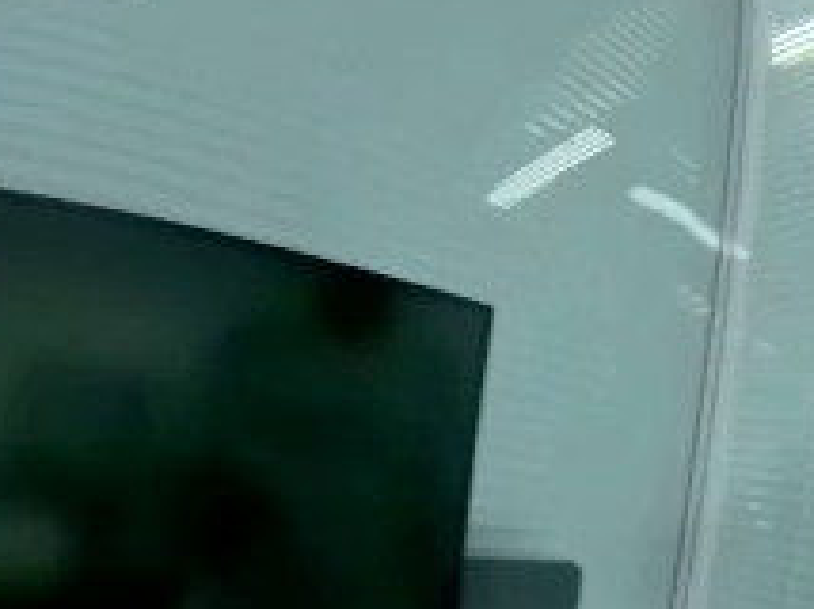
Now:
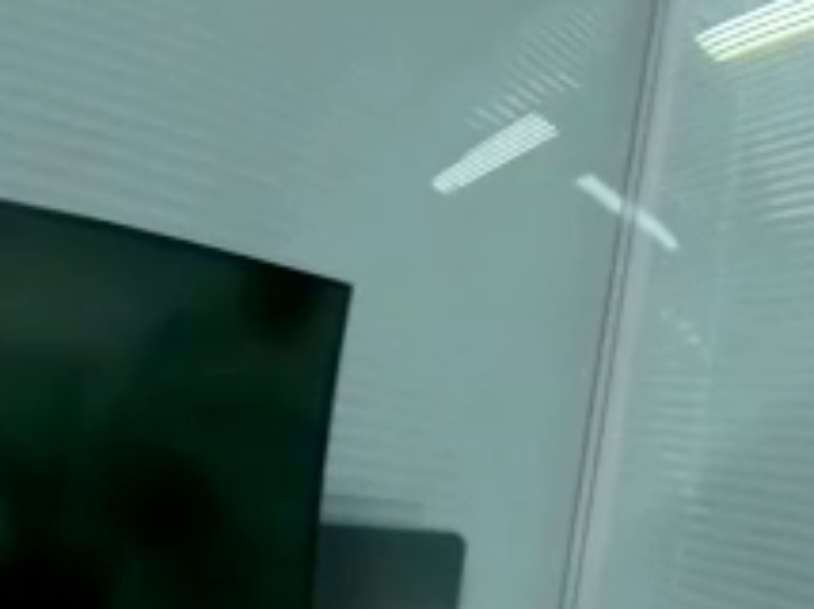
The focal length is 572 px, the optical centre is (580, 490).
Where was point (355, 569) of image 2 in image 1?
[477, 601]
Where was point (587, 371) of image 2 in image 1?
[671, 387]
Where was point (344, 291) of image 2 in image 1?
[476, 311]
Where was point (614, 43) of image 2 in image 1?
[674, 53]
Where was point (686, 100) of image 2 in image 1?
[768, 107]
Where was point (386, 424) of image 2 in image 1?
[483, 452]
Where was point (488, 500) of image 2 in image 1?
[582, 522]
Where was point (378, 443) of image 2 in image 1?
[476, 472]
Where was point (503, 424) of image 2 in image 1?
[595, 446]
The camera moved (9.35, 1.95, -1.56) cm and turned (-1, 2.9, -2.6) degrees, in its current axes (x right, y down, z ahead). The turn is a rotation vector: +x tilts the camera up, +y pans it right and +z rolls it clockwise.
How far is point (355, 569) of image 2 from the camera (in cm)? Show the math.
Match in image 1: (477, 601)
Lens distortion: too large to triangulate
Depth by eye: about 63.2 cm
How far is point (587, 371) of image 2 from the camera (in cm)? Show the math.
Match in image 1: (671, 387)
Lens distortion: small
Corrected for the turn = (671, 387) rotated by (1, -2.9, 2.6) degrees = (647, 381)
Shift in x = 647 - 587 = 60 px
Pixels from centre = 647 - 580 = 67 px
Depth = (focal length * move right - pixels from centre * move ahead) / shift = (572 * 9.35 - 67 * (-1.56)) / 60 = (5348.2 - (-104.52)) / 60 = 5452.72 / 60 = 90.9 cm
